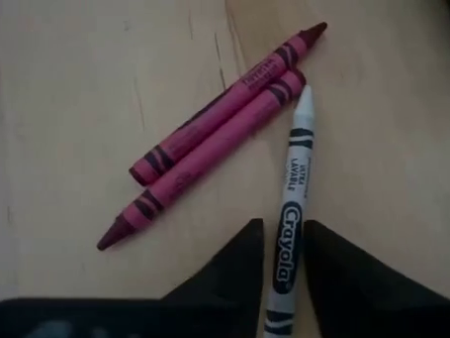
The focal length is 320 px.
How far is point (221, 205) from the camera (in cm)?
10.2
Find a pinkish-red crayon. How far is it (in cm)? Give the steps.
Pixel: (159, 160)
Edges: (135, 180), (326, 23)
Size in the image = sqrt((326 - 135)^2 + (180 - 23)^2) = 247 px
True size ≈ 8.3 cm
Depth = focal length * true size / size in the image = 320 * 8.3 / 247 = 10.8 cm
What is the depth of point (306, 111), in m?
0.104
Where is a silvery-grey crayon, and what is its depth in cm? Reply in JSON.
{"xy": [280, 307], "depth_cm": 9.4}
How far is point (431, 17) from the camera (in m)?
0.117
